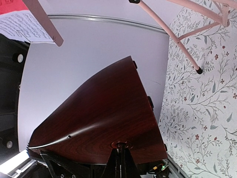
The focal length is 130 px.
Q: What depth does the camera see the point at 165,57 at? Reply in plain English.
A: Measured from the camera, the point at 165,57 is 76.5cm away.
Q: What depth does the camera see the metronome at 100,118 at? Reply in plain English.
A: Measured from the camera, the metronome at 100,118 is 8.9cm away.
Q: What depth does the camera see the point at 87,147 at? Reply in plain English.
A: Measured from the camera, the point at 87,147 is 10.7cm away.
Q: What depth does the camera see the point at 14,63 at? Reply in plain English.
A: Measured from the camera, the point at 14,63 is 176.0cm away.
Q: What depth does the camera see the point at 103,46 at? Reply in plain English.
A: Measured from the camera, the point at 103,46 is 74.5cm away.
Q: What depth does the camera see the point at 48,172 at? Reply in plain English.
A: Measured from the camera, the point at 48,172 is 63.9cm away.
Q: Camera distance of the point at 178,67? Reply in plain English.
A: The estimated depth of the point at 178,67 from the camera is 54.2cm.
